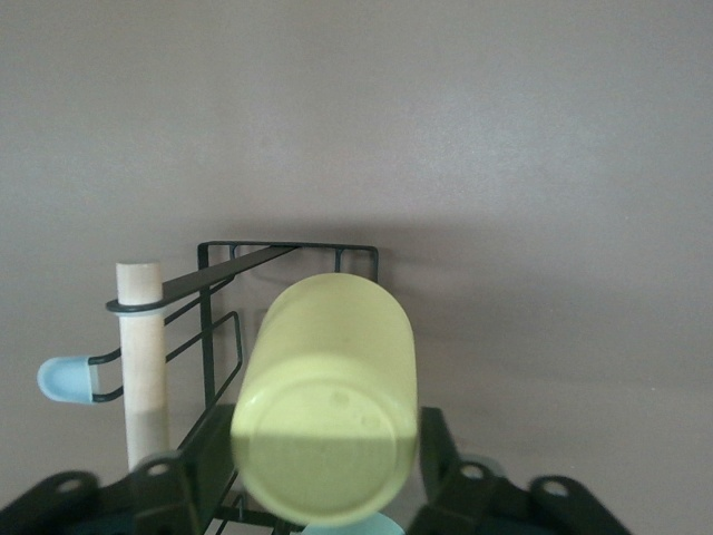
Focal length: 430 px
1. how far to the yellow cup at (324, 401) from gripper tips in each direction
Left by 0.0 inches, up by 0.9 inches, back by 1.1 inches.
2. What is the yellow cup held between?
The black gripper's two fingers
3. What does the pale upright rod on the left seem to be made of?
Light-coloured wood
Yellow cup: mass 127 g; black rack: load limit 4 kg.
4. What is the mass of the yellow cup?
The yellow cup has a mass of 127 g.
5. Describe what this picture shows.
A black gripper holds a pale yellow cup with its base facing the camera, near a black wire rack with a light wooden rod and a pale blue tip, against a plain grey surface.
